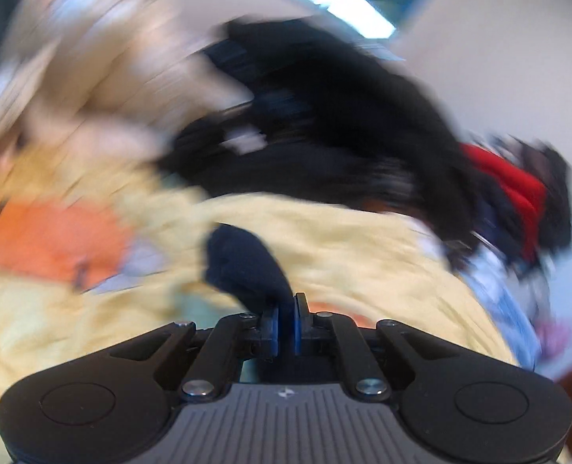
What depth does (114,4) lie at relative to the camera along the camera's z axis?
191 millimetres

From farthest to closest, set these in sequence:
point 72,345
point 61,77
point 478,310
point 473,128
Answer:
point 473,128
point 478,310
point 61,77
point 72,345

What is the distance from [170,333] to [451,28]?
2.934 meters

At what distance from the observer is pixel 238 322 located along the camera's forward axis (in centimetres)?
9.5

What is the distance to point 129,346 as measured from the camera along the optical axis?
73 millimetres

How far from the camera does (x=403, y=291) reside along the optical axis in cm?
30.6

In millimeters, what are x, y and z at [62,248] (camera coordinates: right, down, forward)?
(-150, 12, 158)

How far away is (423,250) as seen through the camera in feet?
1.255

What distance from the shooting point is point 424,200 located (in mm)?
497

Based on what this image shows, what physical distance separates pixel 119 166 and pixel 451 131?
0.574 meters

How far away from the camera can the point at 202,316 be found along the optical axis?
0.597 feet

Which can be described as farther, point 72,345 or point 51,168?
point 51,168

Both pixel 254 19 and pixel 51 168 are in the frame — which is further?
pixel 254 19

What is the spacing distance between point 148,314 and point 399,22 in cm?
239.7

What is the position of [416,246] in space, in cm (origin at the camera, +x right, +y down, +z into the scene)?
(17.7, 1.9, 37.5)

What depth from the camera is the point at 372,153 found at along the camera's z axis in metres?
0.481

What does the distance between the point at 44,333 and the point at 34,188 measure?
0.421ft

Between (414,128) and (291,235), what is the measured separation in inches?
13.55

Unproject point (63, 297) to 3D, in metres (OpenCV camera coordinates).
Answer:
(-0.134, 0.040, 0.138)

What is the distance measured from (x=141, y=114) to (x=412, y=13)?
2.316m

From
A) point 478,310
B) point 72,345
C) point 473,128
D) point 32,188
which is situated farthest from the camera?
point 473,128

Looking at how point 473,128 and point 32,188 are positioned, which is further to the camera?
point 473,128

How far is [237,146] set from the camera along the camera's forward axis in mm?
321
